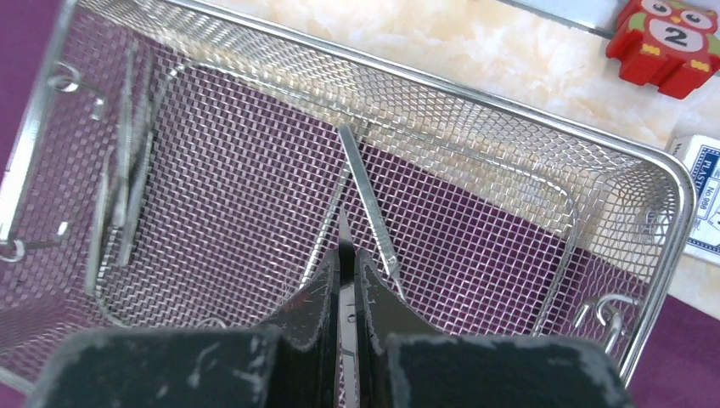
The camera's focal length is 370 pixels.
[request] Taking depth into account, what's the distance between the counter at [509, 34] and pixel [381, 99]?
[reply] Straight line: 3.7 in.
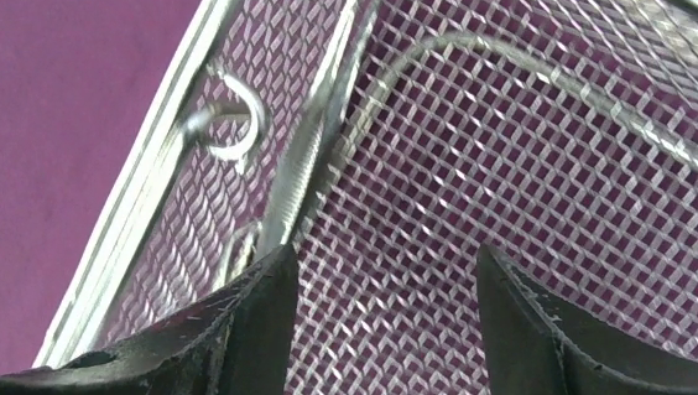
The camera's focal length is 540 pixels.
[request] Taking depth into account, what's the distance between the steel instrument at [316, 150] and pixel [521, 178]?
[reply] Straight line: 2.5 in.
